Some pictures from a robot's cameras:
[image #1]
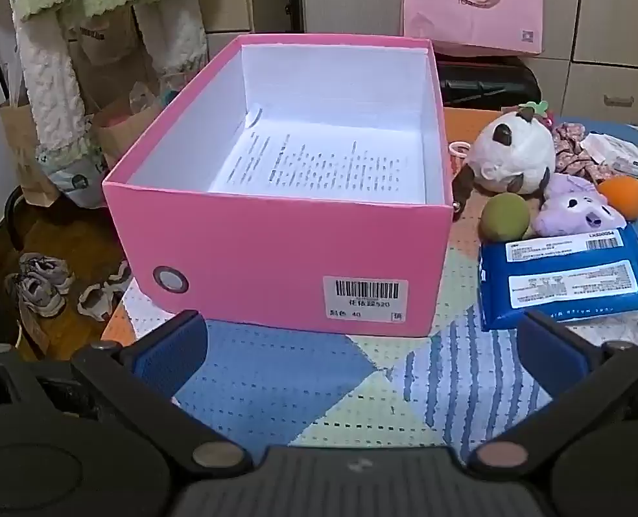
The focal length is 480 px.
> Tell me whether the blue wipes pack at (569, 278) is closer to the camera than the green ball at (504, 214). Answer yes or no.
Yes.
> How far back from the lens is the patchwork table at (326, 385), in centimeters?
Approximately 28.7 cm.
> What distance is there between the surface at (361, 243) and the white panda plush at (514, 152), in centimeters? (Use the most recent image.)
Approximately 20.4 cm.
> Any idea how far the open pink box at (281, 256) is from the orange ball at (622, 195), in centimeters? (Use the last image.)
Approximately 30.4 cm.
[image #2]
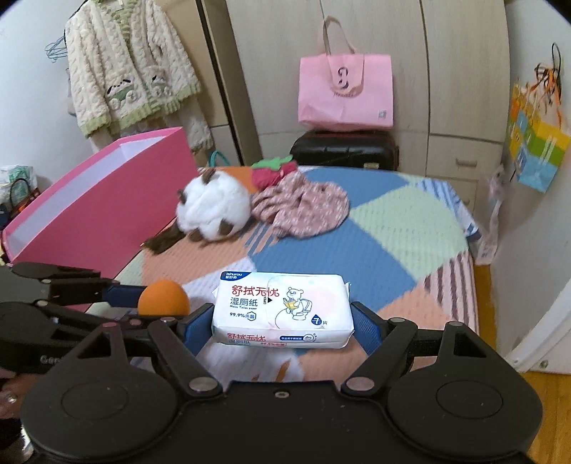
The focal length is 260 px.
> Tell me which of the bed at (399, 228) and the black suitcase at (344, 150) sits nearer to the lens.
The bed.
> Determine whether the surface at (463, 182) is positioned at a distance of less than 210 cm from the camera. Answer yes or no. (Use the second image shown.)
Yes.
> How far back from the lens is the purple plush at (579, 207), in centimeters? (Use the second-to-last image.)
Approximately 33.9 cm.
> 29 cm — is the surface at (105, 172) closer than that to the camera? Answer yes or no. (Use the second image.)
No.
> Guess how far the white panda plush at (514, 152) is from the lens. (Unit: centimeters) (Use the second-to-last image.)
Approximately 37.6 cm.
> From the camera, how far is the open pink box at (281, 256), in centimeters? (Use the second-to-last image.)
Approximately 27.1 cm.
